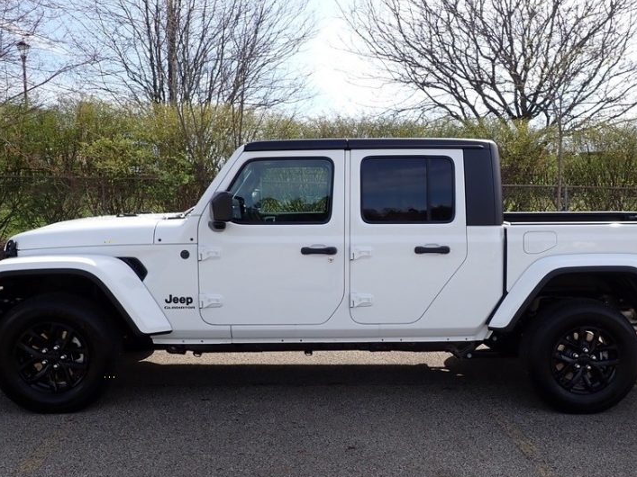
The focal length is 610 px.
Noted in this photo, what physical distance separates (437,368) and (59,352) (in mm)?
3190

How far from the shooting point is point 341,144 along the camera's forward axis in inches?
181

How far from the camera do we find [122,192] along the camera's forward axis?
465 inches

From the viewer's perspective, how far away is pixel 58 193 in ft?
38.6

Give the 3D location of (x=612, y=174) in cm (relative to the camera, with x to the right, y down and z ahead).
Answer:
(616, -135, 1244)

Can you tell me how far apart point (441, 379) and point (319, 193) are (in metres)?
2.04

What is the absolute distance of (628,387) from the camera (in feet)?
14.0

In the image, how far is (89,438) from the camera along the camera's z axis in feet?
13.5

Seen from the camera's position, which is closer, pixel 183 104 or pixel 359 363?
pixel 359 363

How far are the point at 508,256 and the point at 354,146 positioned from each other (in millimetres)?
1403

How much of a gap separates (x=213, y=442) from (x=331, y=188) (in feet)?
6.40

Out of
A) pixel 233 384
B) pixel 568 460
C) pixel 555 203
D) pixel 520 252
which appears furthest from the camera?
pixel 555 203

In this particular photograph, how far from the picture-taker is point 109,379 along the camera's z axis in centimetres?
464

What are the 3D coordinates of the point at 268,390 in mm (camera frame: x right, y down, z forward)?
(-407, 1258, 5056)

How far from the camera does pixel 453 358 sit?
232 inches

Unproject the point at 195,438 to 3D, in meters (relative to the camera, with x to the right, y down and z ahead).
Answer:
(-0.81, 1.34, 4.09)

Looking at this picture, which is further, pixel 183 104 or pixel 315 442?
pixel 183 104

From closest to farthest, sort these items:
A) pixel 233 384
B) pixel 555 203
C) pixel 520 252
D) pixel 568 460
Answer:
pixel 568 460, pixel 520 252, pixel 233 384, pixel 555 203

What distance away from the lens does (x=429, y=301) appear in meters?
4.42

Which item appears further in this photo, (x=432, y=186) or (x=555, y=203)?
(x=555, y=203)

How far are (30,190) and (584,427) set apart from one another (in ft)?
35.3

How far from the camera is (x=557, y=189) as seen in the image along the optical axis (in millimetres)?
11747

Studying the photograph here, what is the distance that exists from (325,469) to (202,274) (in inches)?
65.8
